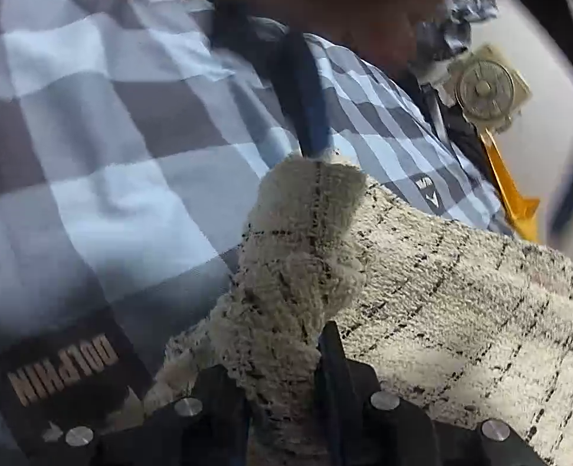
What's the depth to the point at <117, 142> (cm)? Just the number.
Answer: 20.6
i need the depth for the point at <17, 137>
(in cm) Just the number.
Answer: 15.9
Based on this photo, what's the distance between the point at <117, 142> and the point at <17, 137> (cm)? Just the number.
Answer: 6.6
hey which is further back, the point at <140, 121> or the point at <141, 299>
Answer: point at <140, 121>
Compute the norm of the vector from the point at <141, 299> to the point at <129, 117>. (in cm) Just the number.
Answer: 13.4
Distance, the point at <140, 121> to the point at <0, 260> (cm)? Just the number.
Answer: 13.9
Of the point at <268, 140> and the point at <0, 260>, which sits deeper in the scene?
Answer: point at <268, 140>
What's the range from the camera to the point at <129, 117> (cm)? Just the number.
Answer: 22.3
